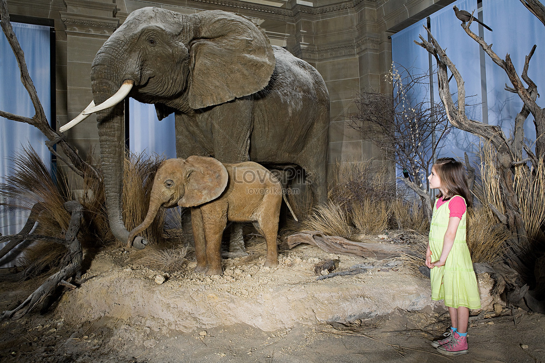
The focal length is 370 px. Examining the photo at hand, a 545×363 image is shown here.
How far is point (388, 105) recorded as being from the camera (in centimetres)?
602

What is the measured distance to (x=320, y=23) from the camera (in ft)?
24.1

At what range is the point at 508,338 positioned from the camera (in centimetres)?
236

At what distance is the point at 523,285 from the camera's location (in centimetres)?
290

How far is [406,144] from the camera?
6.05m

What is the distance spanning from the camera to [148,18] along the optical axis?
9.02 feet

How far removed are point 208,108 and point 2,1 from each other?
291cm

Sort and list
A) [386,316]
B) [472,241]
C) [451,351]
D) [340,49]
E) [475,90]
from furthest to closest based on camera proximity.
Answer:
[340,49]
[475,90]
[472,241]
[386,316]
[451,351]

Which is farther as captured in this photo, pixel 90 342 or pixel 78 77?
pixel 78 77

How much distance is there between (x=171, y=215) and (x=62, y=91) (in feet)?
8.79

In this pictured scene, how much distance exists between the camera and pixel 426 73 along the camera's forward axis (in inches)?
247

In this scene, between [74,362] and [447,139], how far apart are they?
5668mm

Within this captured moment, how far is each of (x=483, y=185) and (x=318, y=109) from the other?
1962 mm

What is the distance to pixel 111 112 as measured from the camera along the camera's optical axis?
2.75 meters

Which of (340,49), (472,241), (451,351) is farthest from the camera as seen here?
(340,49)

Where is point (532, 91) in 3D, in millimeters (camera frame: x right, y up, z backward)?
(2355, 812, -3350)

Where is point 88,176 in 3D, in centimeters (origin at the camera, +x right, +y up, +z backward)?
(-220, 6, -442)

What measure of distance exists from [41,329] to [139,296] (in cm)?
75

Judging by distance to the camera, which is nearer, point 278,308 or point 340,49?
point 278,308

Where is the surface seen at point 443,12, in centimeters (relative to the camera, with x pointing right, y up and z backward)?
(279, 277, -604)

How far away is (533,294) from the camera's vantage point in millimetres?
2812

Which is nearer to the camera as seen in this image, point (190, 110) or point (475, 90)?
point (190, 110)

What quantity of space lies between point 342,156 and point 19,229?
5.54 meters
